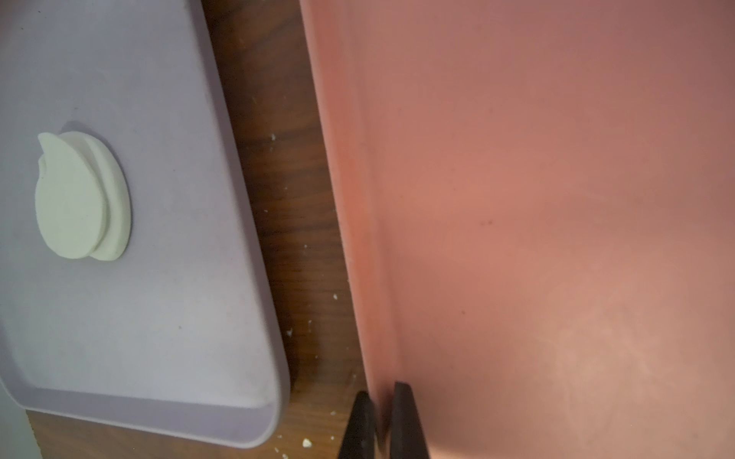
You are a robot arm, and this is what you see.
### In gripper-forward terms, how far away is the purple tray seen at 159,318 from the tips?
4.4 cm or so.

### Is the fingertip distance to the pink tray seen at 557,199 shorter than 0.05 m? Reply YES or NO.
NO.

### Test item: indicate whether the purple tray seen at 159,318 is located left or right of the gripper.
Left, as far as I can tell.

